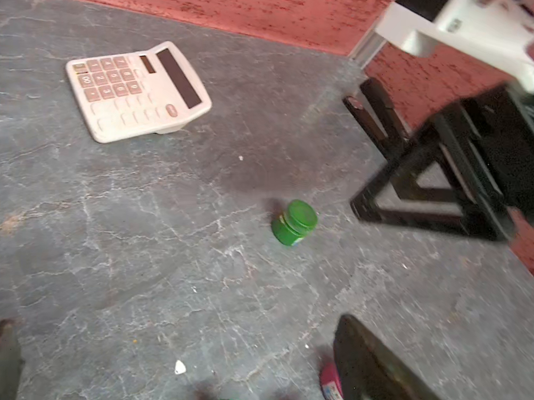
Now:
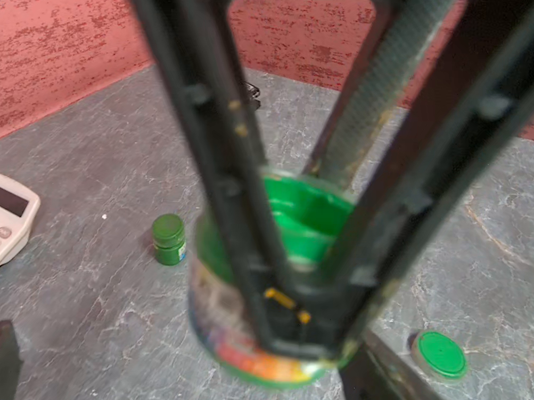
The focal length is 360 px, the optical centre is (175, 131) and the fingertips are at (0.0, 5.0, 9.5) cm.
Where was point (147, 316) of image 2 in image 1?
[250, 266]
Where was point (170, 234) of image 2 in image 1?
[301, 221]
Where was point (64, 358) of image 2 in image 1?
[180, 245]
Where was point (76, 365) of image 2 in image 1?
[187, 257]
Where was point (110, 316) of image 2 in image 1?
[222, 242]
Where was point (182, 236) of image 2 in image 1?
[309, 231]
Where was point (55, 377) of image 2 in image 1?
[170, 253]
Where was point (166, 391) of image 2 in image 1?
[246, 335]
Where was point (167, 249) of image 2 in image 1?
[290, 229]
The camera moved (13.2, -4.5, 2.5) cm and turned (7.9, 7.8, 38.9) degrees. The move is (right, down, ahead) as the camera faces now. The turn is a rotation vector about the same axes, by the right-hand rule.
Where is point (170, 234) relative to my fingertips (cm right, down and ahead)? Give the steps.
Match in image 1: (301, 221)
Lens distortion: small
With the camera's turn undone = (301, 221) rotated by (-7.9, -7.8, -38.9) degrees = (298, 183)
Shift in x = 298 - 170 = 128 px
Pixels from centre = 298 - 175 = 123 px
Depth = (focal length * move right - pixels from centre * move ahead) / shift = (360 * 13.2 - 123 * 2.5) / 128 = (4752 - 307.5) / 128 = 4444.5 / 128 = 34.7 cm
Right of the camera ~ -0.5 cm
Down from the camera ~ 9.3 cm
From the fingertips = (right, down, depth) - fingertips = (-0.5, 9.3, 34.7) - (0.0, 5.0, 9.5) = (-0.5, 4.3, 25.2) cm
Is that point where the fingertips would close? no
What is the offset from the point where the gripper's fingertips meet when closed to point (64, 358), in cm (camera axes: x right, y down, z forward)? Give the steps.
Match in image 1: (180, 245)
Lens distortion: small
With the camera's turn undone = (180, 245) rotated by (-7.9, -7.8, -38.9) degrees = (224, 284)
Shift in x = 224 - 64 = 160 px
Pixels from centre = 224 - 175 = 49 px
Depth = (focal length * move right - pixels from centre * move ahead) / shift = (360 * 13.2 - 49 * 2.5) / 160 = (4752 - 122.5) / 160 = 4629.5 / 160 = 28.9 cm
Right of the camera ~ -8.9 cm
Down from the camera ~ 17.1 cm
From the fingertips = (right, down, depth) - fingertips = (-8.9, 17.1, 28.9) - (0.0, 5.0, 9.5) = (-8.9, 12.1, 19.4) cm
Is that point where the fingertips would close? no
